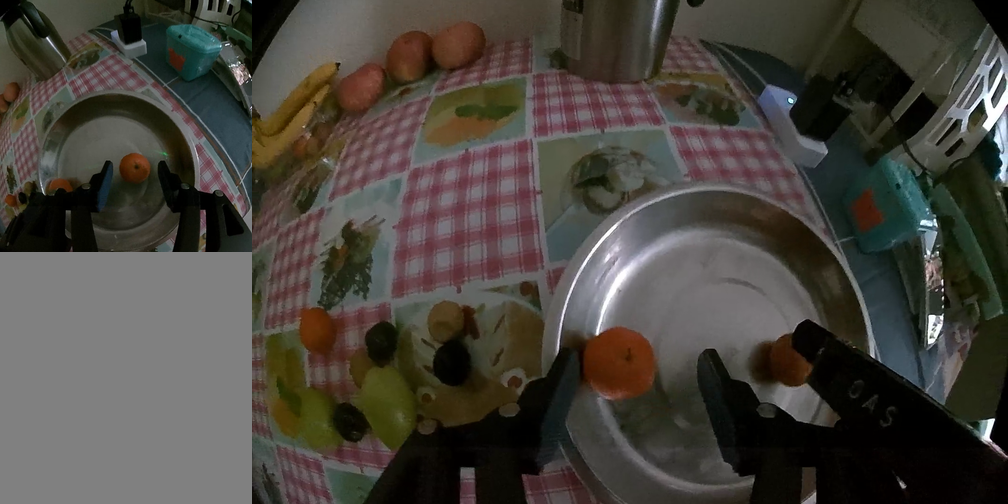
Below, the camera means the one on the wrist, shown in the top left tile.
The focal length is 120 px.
Quick one: depth of pixel 159,121?
Maybe 153 mm.
Which one's further back, pixel 189,70 or the charger @ 130,37?
That would be the charger @ 130,37.
Camera-to-wide steel bowl @ 114,97 range?
I'd say 168 mm.
please estimate depth for pixel 147,106
I'd say 155 mm.
Pixel 105,158 or pixel 82,219: which one is farther away from the camera?
Pixel 105,158.
